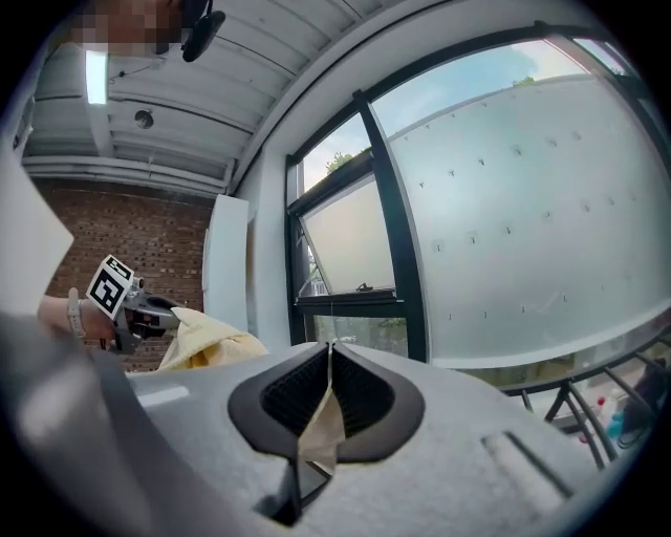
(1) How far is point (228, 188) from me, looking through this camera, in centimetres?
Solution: Close to 168.9cm.
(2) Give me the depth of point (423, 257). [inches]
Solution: Maybe 26.1in.
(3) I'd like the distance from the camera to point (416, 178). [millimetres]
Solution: 687mm from the camera.
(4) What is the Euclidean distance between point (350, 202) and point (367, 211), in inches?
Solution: About 6.3in.
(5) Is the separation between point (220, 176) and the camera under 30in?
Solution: no
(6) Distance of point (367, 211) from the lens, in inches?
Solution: Estimated at 37.6in.
